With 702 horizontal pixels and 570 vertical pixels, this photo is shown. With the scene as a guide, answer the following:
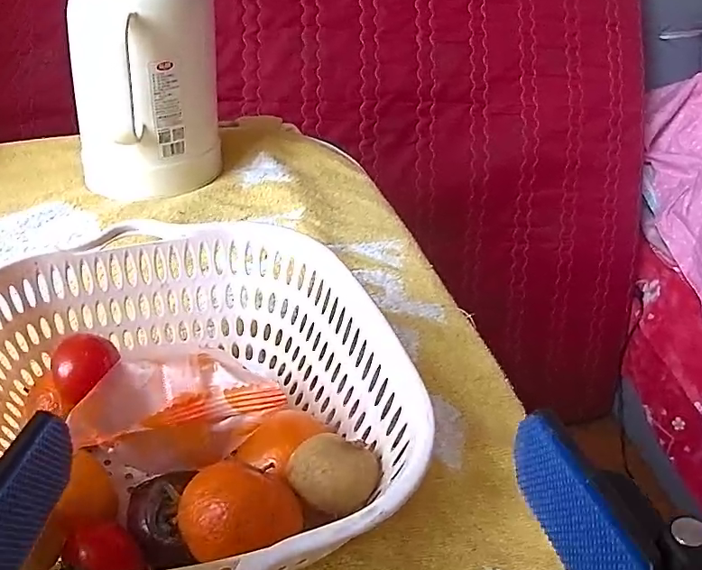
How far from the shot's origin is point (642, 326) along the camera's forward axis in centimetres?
109.2

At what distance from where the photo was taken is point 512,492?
0.735ft

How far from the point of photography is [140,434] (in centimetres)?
17.1

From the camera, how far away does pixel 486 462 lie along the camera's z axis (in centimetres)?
23.8

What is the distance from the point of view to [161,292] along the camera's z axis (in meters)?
0.25

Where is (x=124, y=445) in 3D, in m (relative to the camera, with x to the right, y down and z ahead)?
(-0.075, 0.056, 0.172)

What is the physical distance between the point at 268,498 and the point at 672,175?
3.999 feet

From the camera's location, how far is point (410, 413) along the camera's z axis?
0.17 metres

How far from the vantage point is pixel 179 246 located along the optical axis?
243mm

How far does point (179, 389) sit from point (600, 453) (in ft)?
3.89

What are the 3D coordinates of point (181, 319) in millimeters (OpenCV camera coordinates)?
(-79, 17, 253)

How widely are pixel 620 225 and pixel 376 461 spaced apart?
1.06 m

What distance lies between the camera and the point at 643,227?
1.13 meters

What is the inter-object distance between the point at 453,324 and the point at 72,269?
0.693ft

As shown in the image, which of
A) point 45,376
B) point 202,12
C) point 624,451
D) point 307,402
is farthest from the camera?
point 624,451

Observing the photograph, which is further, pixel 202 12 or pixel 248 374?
pixel 202 12

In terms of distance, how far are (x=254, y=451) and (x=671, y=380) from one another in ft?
3.45

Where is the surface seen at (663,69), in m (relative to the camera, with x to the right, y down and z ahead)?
(0.803, -0.523, 1.163)

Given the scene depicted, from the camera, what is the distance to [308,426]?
20.1 cm

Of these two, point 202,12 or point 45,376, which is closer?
point 45,376

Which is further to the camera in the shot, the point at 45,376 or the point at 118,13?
the point at 118,13

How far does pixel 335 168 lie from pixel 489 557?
385 mm

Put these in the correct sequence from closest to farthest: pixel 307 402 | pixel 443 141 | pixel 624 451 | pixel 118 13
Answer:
pixel 307 402 < pixel 118 13 < pixel 443 141 < pixel 624 451
